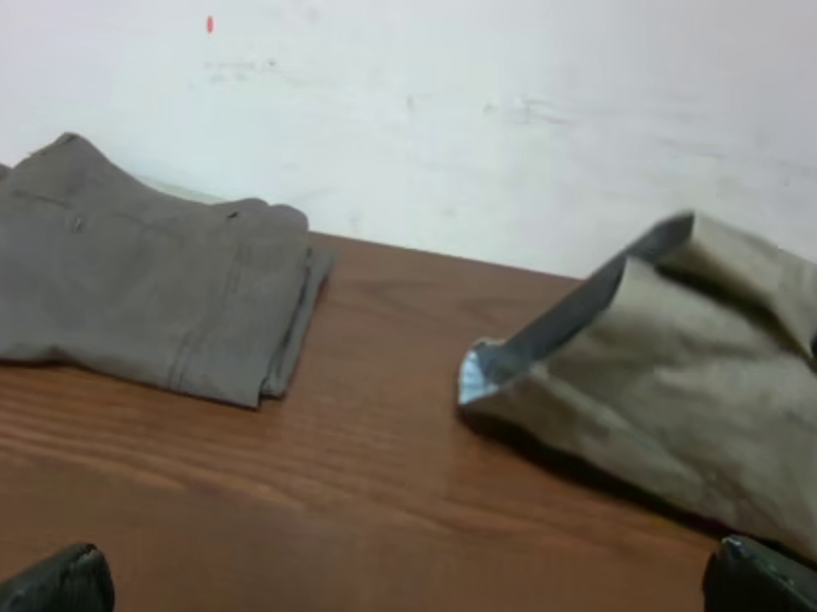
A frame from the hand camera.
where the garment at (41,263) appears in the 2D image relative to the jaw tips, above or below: above
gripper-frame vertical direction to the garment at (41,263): down
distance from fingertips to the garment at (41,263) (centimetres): 42.1
